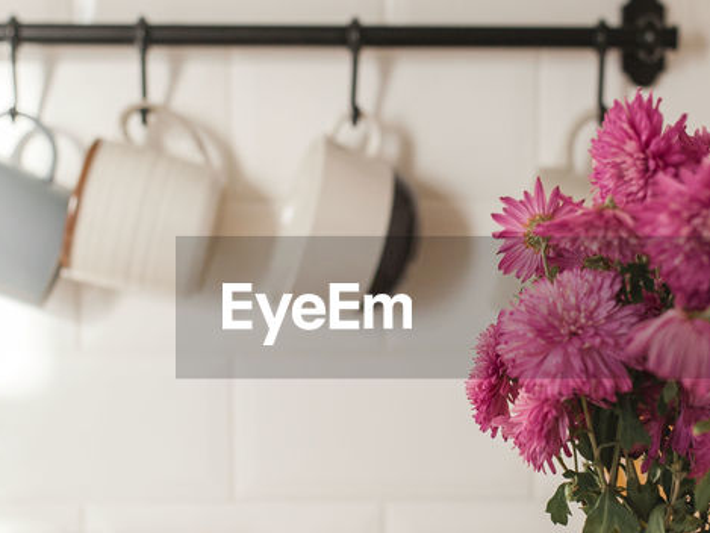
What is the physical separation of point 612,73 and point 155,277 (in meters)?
0.37

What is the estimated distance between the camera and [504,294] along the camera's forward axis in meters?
1.15

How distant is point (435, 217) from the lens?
1.16m

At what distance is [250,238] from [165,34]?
164 mm

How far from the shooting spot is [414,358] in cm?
117

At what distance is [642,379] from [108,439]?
2.15 ft

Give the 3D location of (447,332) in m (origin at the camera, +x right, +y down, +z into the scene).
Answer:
(0.07, 0.05, 1.17)

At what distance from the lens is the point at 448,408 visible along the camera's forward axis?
1.17 m

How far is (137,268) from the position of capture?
43.3 inches

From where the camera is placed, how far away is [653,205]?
0.55 m

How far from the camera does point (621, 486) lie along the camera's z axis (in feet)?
2.21

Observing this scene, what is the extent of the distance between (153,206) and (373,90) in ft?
0.63

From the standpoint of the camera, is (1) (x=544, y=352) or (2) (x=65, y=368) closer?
(1) (x=544, y=352)

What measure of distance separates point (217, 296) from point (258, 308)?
32 mm

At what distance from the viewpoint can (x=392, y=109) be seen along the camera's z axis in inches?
45.5

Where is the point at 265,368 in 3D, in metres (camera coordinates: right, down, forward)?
(-0.07, 0.08, 1.18)

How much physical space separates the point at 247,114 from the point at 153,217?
0.40 feet

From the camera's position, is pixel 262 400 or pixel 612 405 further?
pixel 262 400

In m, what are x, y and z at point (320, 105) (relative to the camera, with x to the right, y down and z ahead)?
(-0.03, -0.12, 1.16)

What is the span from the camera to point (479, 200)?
116 centimetres
